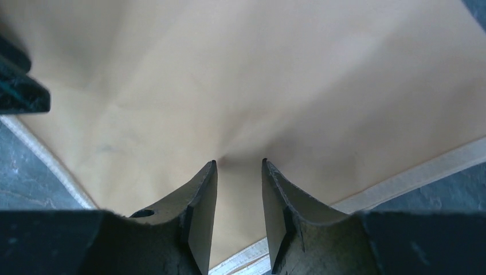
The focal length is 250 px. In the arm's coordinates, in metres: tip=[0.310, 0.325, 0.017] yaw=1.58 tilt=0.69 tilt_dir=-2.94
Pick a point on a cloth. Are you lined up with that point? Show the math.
Cloth: at (333, 87)
Where the gripper would land if lowered vertically: (241, 162)
Offset right in the image ≈ 0.051 m
Offset up in the image ≈ 0.047 m
Image right, in the arm's axes = (cos(yaw), sin(yaw)) = (cos(1.58), sin(1.58)) = (-0.009, 1.000)
Image up, in the arm's axes = (-sin(yaw), cos(yaw)) = (-1.000, -0.009)
Move = offset right · image right + offset up · image up = 0.051 · (-0.009, 1.000) + 0.047 · (-1.000, -0.009) = (-0.047, 0.051) m
Goal = tip + move = (0.310, 0.325) + (-0.047, 0.051) = (0.263, 0.376) m
Distance to move = √((-0.047)² + 0.051²) = 0.069 m
Lined up (within 0.02 m)? 0.069 ≥ 0.02, so no
